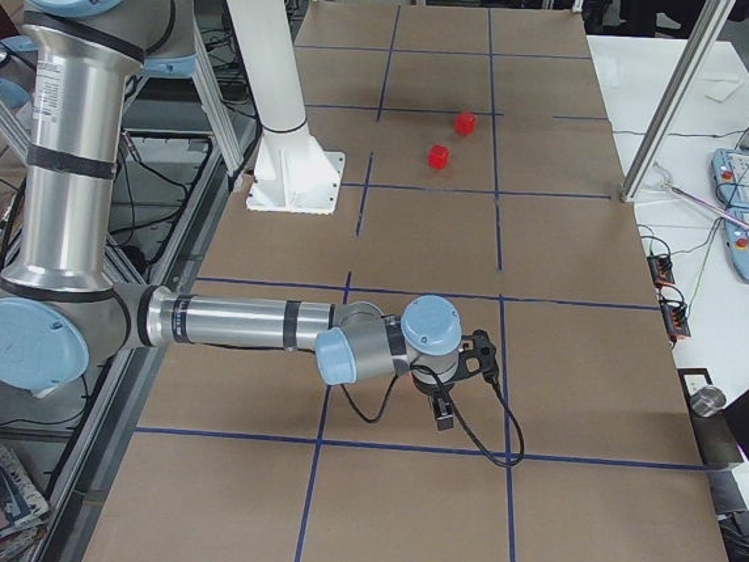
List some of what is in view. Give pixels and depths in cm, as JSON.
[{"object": "aluminium frame post", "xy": [711, 21], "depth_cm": 101.7}, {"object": "metal cup", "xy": [707, 401], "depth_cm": 108.7}, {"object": "orange connector block", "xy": [660, 263], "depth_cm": 138.7}]
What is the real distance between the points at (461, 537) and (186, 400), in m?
0.66
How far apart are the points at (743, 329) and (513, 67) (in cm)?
124.8
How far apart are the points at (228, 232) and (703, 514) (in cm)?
131.6
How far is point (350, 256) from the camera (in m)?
1.32
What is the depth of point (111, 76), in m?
0.55
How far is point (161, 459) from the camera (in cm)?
100.5
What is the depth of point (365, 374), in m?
0.64
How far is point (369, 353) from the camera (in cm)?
62.6
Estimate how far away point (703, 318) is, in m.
1.33
